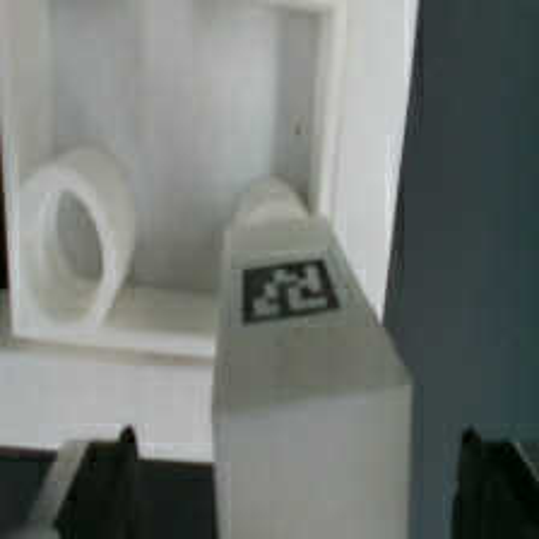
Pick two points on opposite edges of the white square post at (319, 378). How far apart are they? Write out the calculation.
Real span ≈ 3.1 cm
Edges: (215, 378), (407, 378)
Apparent span = 407 − 215 = 192 px
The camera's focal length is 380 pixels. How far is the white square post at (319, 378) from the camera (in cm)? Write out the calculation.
Depth = focal length × real span / apparent span = 380 × 3.1 / 192 = 6.1 cm
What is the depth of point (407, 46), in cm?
11.6
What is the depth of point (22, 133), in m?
0.12
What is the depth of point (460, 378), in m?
0.17
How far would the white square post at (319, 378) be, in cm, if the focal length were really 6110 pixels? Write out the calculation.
Depth = focal length × real span / apparent span = 6110 × 3.1 / 192 = 98.7 cm
